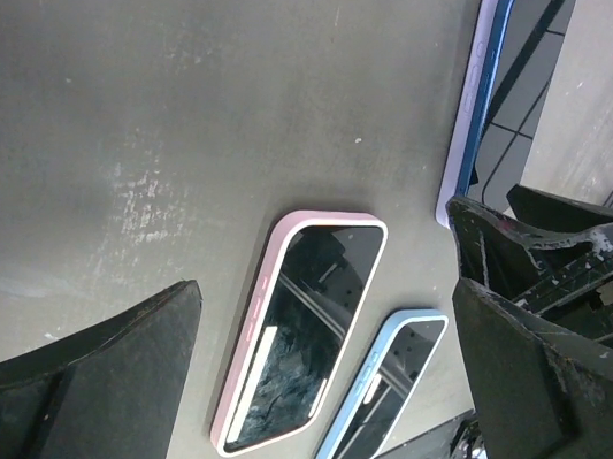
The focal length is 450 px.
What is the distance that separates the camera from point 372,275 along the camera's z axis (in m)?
0.261

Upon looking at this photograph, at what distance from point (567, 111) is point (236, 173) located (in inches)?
11.81

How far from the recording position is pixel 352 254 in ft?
0.793

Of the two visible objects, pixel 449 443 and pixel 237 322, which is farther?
pixel 449 443

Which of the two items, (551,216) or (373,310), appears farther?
(373,310)

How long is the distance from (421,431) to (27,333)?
0.428m

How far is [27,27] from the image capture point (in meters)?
0.125

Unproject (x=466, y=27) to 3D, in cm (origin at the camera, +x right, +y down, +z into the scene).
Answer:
(8.5, -10.7, 23.4)

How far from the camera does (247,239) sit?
20.7 centimetres

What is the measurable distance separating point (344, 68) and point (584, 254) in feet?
0.403

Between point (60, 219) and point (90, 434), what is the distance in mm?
91

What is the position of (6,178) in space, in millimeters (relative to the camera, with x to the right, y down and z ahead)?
(-91, -15, 138)

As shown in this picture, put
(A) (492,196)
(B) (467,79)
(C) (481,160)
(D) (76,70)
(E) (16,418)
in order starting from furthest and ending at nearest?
(A) (492,196) → (C) (481,160) → (B) (467,79) → (D) (76,70) → (E) (16,418)

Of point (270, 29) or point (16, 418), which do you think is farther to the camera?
point (270, 29)

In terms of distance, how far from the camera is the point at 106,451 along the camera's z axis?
90 millimetres

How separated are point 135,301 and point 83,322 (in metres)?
0.020

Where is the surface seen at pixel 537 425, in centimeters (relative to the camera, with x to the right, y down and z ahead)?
(4.6, 3.9, 8.7)

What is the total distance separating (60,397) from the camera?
75 mm

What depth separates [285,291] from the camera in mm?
222

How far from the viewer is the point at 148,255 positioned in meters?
0.180

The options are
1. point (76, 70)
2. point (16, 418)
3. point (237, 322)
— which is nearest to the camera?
point (16, 418)

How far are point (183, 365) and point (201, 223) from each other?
0.224 feet

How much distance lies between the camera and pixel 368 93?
0.698ft
